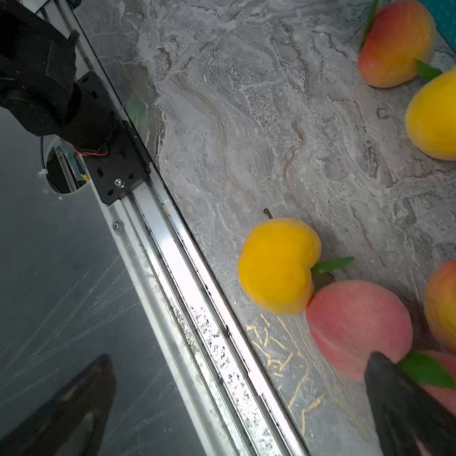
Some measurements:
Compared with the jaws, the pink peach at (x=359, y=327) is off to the right.
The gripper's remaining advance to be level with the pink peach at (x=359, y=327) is 0.069 meters.
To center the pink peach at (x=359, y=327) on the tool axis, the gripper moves 0.082 meters to the right and 0.055 meters down.
